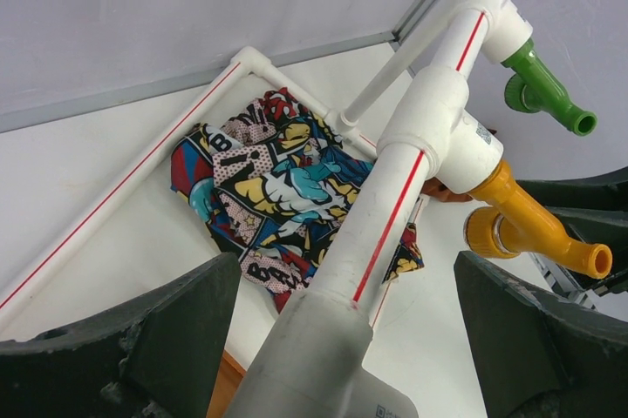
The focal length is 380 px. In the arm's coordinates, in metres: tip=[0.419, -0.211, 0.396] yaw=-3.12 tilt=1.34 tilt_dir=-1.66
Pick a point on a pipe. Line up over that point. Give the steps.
Pipe: pixel (351, 272)
Going straight down, the gripper lands at: (346, 256)
Gap right in the picture ≈ -0.002 m
Gap up in the picture ≈ -0.009 m
Picture right, in the arm's axes = (cos(yaw), sin(yaw)) = (cos(-3.12), sin(-3.12)) = (-1.000, -0.022)
Picture up, in the arm's axes = (-sin(yaw), cos(yaw)) = (0.022, -1.000)
Move = gap right · picture right + gap up · picture up = -0.002 · (-1.000, -0.022) + (-0.009) · (0.022, -1.000) = (0.002, 0.009) m
Goal = tip + move = (0.419, -0.211) + (0.002, 0.009) = (0.421, -0.202) m
Length of the move = √(0.002² + 0.009²) = 0.009 m
Lined up already (within 0.02 m)? 0.009 < 0.02, so yes
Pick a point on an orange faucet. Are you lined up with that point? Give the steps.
Orange faucet: pixel (510, 228)
Going straight down, the gripper lands at: (346, 256)
Gap right in the picture ≈ 0.128 m
Gap up in the picture ≈ 0.043 m
Picture right, in the arm's axes = (cos(yaw), sin(yaw)) = (cos(-3.12), sin(-3.12)) = (-1.000, -0.022)
Picture up, in the arm's axes = (-sin(yaw), cos(yaw)) = (0.022, -1.000)
Move = gap right · picture right + gap up · picture up = 0.128 · (-1.000, -0.022) + 0.043 · (0.022, -1.000) = (-0.127, -0.046) m
Goal = tip + move = (0.419, -0.211) + (-0.127, -0.046) = (0.292, -0.257) m
Length of the move = √((-0.127)² + (-0.046)²) = 0.135 m
Lined up (within 0.02 m)? 0.135 ≥ 0.02, so no
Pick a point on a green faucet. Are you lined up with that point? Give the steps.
Green faucet: pixel (536, 93)
Going straight down, the gripper lands at: (346, 256)
Gap right in the picture ≈ 0.189 m
Gap up in the picture ≈ 0.175 m
Picture right, in the arm's axes = (cos(yaw), sin(yaw)) = (cos(-3.12), sin(-3.12)) = (-1.000, -0.022)
Picture up, in the arm's axes = (-sin(yaw), cos(yaw)) = (0.022, -1.000)
Move = gap right · picture right + gap up · picture up = 0.189 · (-1.000, -0.022) + 0.175 · (0.022, -1.000) = (-0.185, -0.179) m
Goal = tip + move = (0.419, -0.211) + (-0.185, -0.179) = (0.234, -0.390) m
Length of the move = √((-0.185)² + (-0.179)²) = 0.257 m
Lined up (within 0.02 m)? 0.257 ≥ 0.02, so no
